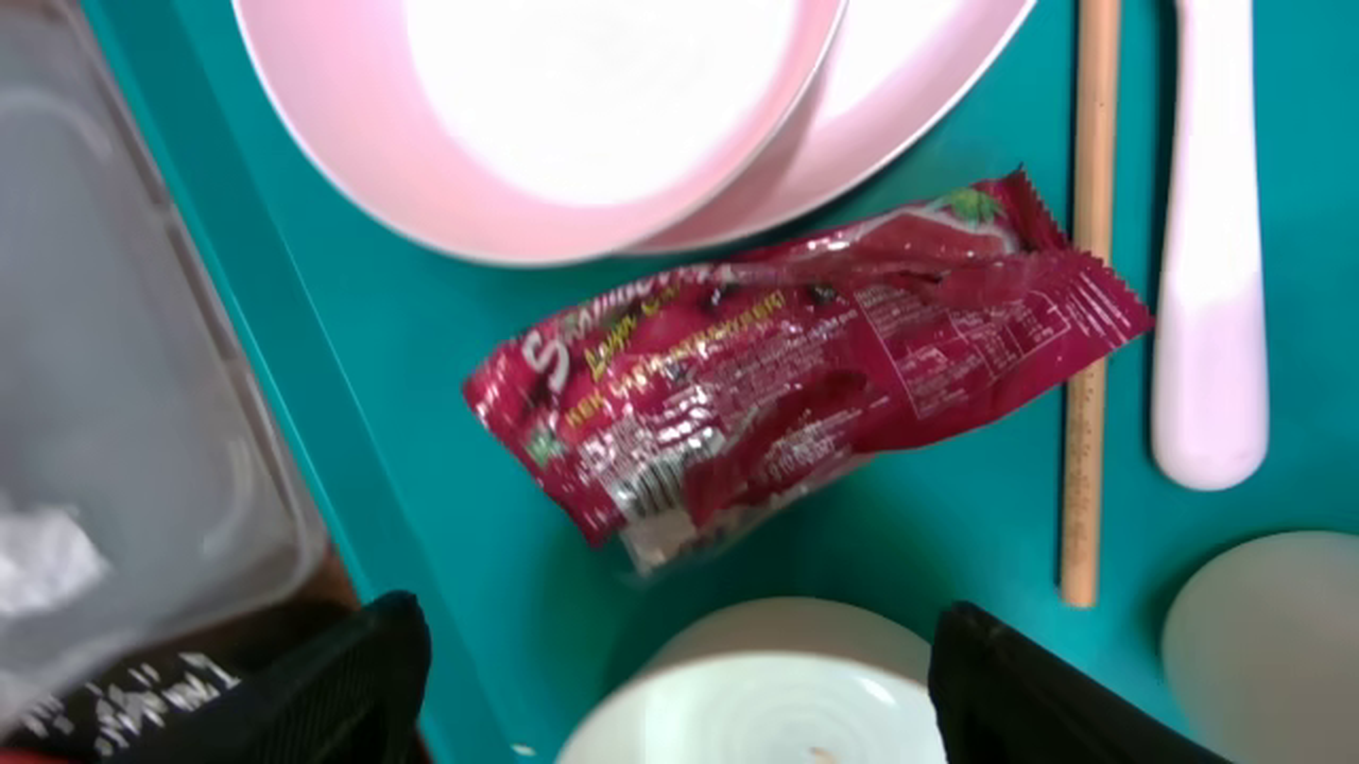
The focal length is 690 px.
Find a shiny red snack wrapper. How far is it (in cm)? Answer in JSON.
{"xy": [701, 393], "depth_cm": 16.1}
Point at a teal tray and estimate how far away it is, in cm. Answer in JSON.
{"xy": [370, 319], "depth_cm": 19.5}
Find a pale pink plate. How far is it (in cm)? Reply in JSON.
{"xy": [347, 56], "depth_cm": 14.9}
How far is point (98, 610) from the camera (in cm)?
22.1
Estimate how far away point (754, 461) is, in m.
0.164
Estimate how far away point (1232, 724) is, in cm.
13.1
